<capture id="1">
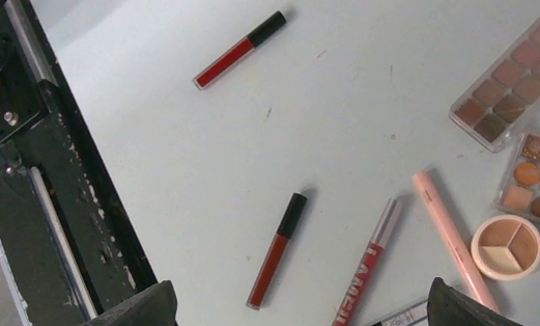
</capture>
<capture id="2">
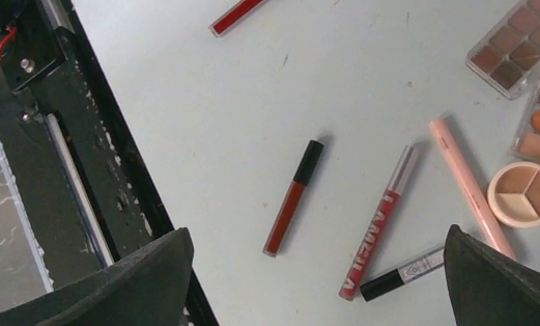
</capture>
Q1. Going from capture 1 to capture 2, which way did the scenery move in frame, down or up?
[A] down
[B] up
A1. B

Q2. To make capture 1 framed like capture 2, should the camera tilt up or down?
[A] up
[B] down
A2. B

